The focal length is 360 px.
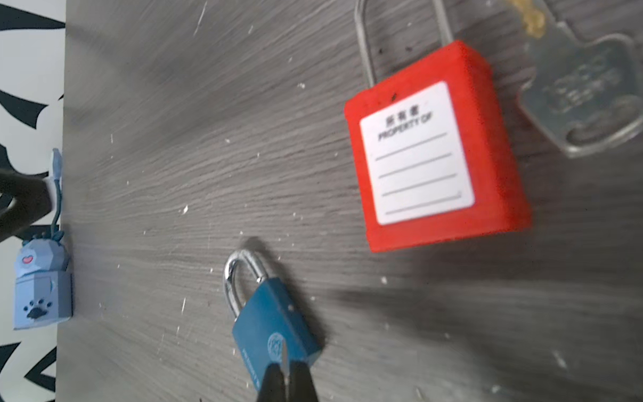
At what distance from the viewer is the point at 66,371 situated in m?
0.442

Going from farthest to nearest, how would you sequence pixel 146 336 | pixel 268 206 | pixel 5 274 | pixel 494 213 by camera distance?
pixel 5 274
pixel 146 336
pixel 268 206
pixel 494 213

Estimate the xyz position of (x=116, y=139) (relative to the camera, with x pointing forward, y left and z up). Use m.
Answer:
(0.330, 0.201, 0.056)

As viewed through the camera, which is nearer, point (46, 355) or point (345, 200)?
point (345, 200)

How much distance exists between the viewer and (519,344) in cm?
10.1

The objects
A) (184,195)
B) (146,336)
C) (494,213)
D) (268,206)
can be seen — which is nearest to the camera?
(494,213)

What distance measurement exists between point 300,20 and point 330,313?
11.9 cm

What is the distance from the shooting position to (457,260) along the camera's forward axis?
111 mm

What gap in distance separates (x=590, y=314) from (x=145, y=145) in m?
0.290

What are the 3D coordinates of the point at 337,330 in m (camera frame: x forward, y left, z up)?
(0.142, -0.005, -0.046)

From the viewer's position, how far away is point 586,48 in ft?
0.291

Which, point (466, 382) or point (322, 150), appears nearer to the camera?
point (466, 382)

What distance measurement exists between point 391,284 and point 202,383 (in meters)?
0.145

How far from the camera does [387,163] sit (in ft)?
0.342

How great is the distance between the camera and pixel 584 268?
9.2 centimetres

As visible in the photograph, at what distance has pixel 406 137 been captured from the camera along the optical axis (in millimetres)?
100

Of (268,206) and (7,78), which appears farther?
(7,78)

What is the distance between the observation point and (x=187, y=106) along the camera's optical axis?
23.0 cm

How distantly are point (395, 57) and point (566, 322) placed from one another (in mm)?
87

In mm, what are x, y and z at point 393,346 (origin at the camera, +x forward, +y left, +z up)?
(125, -23, -45)

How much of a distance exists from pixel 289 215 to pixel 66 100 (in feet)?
1.696

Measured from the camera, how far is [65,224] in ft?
1.559

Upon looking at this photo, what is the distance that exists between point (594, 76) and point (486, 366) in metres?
0.074
